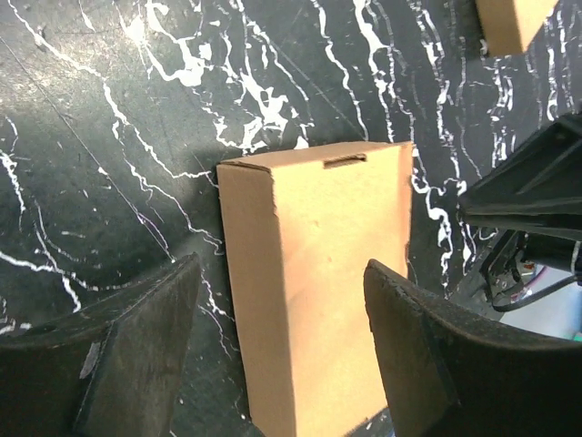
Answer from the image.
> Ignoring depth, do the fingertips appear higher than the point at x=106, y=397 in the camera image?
Yes.
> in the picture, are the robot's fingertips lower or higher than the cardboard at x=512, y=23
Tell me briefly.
In the picture, the robot's fingertips appear lower than the cardboard at x=512, y=23.
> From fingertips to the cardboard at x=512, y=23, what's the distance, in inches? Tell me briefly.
12.3 inches, roughly.
